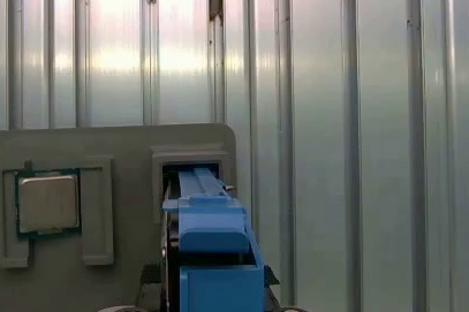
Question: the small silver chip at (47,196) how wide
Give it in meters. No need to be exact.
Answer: ~0.03 meters

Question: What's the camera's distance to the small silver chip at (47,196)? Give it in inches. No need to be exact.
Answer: ~10 inches

